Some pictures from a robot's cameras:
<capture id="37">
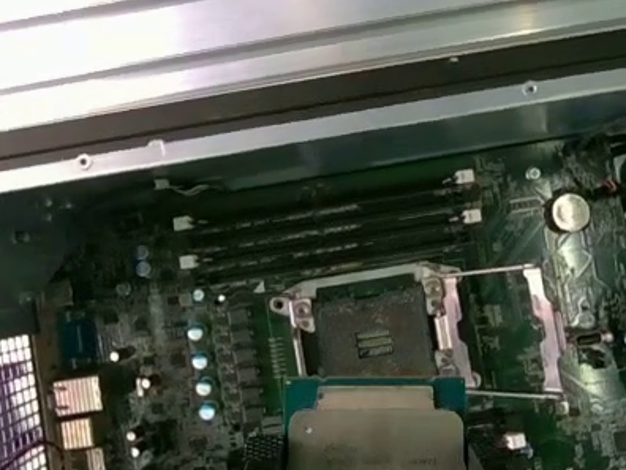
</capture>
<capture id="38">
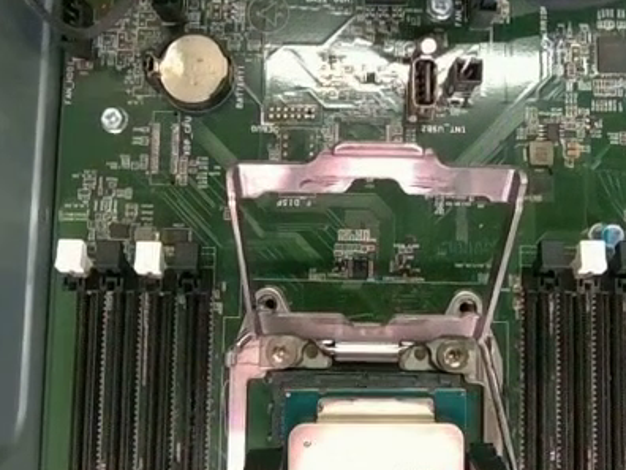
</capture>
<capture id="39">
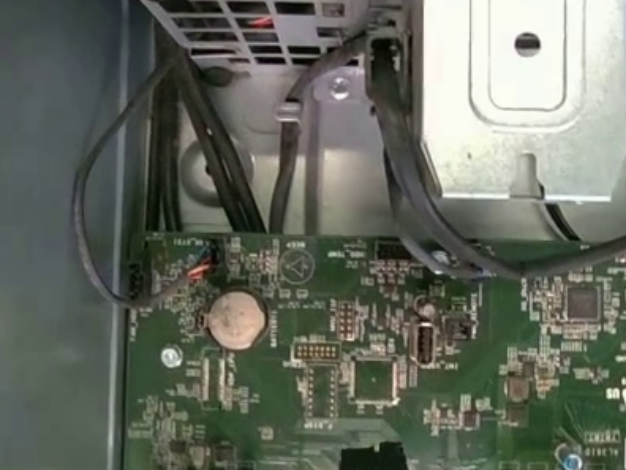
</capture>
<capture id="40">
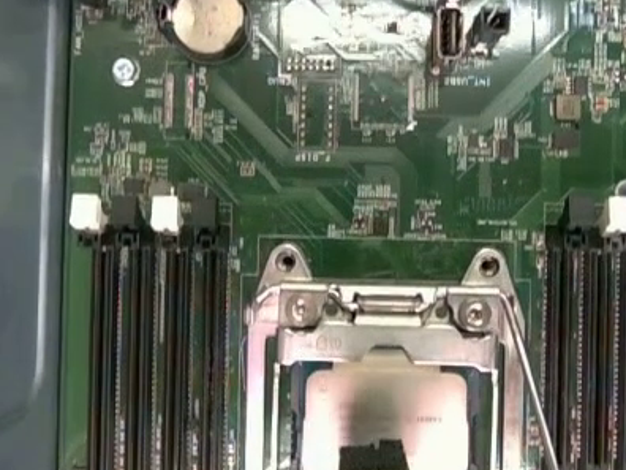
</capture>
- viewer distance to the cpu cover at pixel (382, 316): 16.7 cm
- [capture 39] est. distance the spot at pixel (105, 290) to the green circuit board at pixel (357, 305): 8.5 cm
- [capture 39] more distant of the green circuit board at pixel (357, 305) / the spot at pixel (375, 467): the green circuit board at pixel (357, 305)
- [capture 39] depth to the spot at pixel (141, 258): 22.6 cm
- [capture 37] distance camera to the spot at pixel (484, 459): 13.9 cm
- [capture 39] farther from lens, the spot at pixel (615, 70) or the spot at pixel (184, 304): the spot at pixel (184, 304)
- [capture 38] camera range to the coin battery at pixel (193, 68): 17.8 cm
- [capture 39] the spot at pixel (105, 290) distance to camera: 19.5 cm
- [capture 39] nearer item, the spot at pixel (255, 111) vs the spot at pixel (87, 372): the spot at pixel (87, 372)
